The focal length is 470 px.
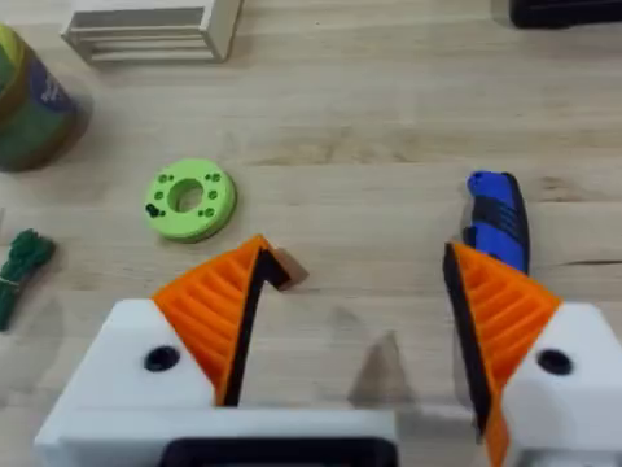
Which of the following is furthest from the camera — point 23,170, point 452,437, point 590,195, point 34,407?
point 23,170

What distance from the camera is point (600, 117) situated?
0.443 m

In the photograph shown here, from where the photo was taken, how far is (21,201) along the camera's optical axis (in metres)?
0.549

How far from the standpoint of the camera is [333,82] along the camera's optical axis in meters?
0.524

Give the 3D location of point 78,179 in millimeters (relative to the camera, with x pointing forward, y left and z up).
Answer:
(546, 257, 60)

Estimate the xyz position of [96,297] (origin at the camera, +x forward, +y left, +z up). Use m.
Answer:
(0.485, 0.210, -0.063)

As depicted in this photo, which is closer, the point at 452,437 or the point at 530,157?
the point at 452,437

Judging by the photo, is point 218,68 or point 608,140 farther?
point 218,68

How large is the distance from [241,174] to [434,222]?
0.677ft

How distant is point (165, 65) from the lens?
23.03 inches

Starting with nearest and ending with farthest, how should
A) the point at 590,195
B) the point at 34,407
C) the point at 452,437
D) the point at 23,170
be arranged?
1. the point at 452,437
2. the point at 590,195
3. the point at 34,407
4. the point at 23,170

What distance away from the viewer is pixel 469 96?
482 mm

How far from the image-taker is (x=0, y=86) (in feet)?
1.616

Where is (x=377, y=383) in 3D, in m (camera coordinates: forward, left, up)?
(0.398, -0.057, -0.126)

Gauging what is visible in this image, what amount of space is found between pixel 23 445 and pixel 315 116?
41.5 centimetres

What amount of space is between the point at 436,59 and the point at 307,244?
0.823ft

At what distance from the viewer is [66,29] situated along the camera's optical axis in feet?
1.860

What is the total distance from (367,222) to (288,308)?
0.361 ft

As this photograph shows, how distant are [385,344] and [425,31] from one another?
35.1cm

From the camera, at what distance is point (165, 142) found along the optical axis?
54.1 centimetres

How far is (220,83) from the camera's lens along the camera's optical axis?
0.557 meters

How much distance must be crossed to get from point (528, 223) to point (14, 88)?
20.04 inches

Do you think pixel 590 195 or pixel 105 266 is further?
pixel 105 266
